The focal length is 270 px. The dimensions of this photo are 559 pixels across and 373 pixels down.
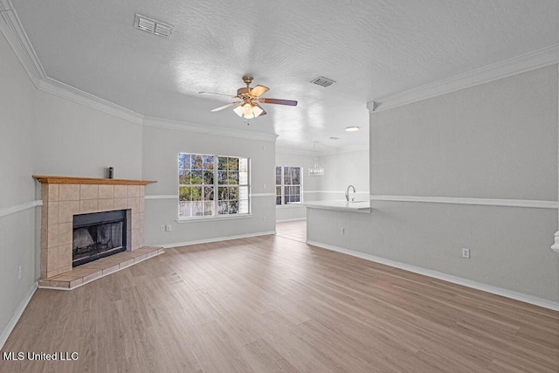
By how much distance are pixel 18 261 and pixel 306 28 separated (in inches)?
144

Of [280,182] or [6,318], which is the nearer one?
[6,318]

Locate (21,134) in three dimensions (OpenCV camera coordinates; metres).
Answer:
(-2.71, -0.55, 2.82)

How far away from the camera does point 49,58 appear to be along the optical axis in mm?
2930

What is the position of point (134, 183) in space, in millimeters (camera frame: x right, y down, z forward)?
(-2680, -64, 4953)

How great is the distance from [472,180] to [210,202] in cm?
496

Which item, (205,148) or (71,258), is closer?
(71,258)

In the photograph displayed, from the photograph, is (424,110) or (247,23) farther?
(424,110)

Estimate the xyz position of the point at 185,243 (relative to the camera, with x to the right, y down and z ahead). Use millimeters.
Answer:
(-2024, 1224, 5793)

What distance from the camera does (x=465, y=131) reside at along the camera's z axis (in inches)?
135

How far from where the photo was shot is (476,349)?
6.82 feet

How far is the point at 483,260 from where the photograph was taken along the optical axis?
327 centimetres

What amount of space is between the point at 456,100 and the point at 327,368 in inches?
138

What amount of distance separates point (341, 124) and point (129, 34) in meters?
4.50

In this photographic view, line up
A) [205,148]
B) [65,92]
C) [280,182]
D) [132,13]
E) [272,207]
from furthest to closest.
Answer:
1. [280,182]
2. [272,207]
3. [205,148]
4. [65,92]
5. [132,13]

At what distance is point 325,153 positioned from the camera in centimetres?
1043

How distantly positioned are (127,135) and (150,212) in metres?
1.56

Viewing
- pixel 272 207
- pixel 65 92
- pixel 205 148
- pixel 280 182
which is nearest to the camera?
pixel 65 92

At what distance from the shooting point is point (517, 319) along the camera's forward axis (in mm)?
2543

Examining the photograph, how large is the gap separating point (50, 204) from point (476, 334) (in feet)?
16.1

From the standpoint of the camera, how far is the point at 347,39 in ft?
8.46

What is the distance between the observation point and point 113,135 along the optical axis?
469 cm

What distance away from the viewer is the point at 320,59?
2971 mm
